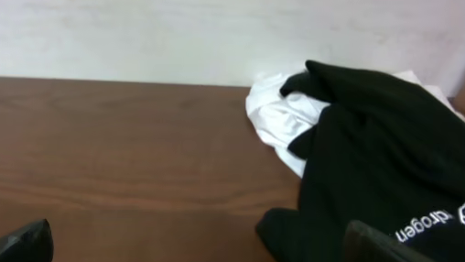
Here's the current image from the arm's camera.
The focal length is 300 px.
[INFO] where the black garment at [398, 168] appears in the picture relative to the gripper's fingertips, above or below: above
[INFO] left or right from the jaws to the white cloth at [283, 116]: right
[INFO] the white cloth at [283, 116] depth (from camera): 457 millimetres
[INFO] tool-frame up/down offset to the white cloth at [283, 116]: down 93 millimetres
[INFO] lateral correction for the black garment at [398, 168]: right
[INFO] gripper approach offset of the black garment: 200 millimetres
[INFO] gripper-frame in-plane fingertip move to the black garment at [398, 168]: right 214 millimetres; down 91 millimetres
